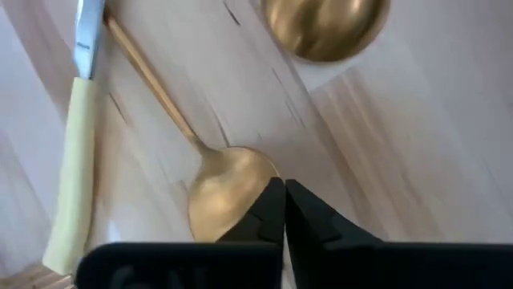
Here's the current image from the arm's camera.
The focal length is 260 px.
How far must the end effector move forward until its tips are level with the gold spoon at (x=220, y=193) in cm? 0.6 cm
Tell me the sideways offset of the gold spoon at (x=220, y=193) relative to the end effector. Answer in cm. 2.9 cm to the left
how much up/down does the arm need to go, in the gripper's frame, to face the gold spoon at (x=220, y=193) straight on
Answer in cm. 0.5 cm down
